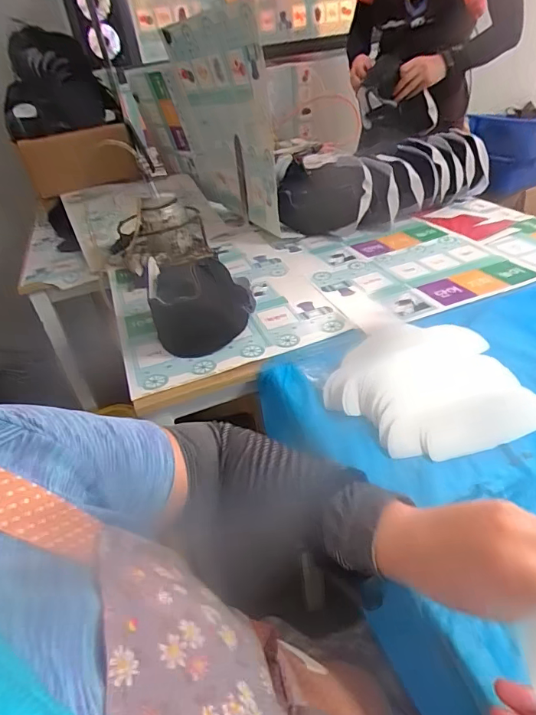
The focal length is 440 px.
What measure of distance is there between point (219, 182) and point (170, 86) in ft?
0.849

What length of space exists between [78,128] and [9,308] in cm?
51.2

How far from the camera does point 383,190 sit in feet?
3.496

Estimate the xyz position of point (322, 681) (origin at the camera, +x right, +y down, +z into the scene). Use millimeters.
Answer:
(53, 316, 432)

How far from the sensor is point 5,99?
118.7cm

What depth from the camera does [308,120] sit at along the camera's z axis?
6.239 ft

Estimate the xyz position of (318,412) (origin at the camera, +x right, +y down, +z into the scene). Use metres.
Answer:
(0.071, 0.077, 0.620)

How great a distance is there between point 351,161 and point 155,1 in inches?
31.25

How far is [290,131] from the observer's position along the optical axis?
185.2cm

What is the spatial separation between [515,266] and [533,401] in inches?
16.68

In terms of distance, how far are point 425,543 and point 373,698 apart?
10.04 inches

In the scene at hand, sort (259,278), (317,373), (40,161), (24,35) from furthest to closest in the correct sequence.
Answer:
(40,161)
(24,35)
(259,278)
(317,373)

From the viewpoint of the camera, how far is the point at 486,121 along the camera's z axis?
216.6 cm

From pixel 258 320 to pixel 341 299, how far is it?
0.173m

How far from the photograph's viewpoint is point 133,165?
3.895 feet

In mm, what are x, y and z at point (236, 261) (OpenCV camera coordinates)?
(-73, -222, 1025)

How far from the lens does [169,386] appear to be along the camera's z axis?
0.684 metres

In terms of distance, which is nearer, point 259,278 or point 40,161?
point 259,278

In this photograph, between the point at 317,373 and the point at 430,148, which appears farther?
the point at 430,148

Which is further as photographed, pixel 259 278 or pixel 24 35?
pixel 24 35

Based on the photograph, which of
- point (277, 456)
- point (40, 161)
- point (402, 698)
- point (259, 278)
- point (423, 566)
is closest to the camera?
point (423, 566)

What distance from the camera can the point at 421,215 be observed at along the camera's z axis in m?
1.194

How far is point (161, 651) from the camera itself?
27.2 cm
